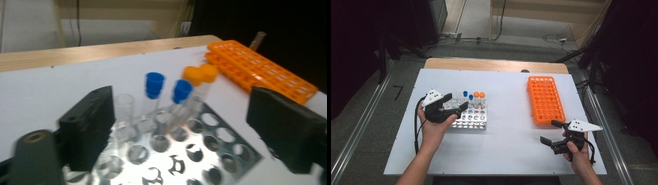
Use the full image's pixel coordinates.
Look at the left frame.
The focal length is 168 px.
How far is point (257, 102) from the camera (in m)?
0.09
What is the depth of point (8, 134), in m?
0.20
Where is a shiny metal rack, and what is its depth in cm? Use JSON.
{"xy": [194, 153], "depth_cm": 15.4}
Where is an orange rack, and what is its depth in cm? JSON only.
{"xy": [262, 64], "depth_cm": 40.7}
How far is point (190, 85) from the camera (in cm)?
14.9
